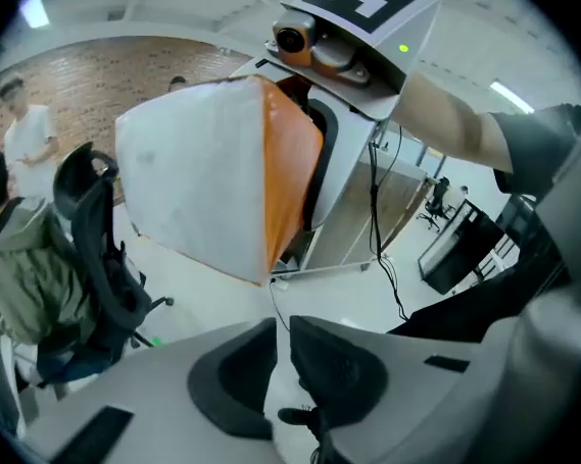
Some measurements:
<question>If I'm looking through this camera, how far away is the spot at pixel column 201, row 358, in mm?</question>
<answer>approx. 38 millimeters</answer>
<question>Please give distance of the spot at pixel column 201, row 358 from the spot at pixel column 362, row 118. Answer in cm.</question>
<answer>approx. 17.3 centimeters</answer>
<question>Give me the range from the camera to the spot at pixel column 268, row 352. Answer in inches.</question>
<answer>approx. 2.7 inches</answer>
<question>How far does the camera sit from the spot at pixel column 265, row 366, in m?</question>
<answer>approx. 0.065 meters</answer>
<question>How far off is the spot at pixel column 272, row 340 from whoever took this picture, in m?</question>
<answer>approx. 0.071 meters</answer>
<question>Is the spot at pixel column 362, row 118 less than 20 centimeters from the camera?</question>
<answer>yep</answer>
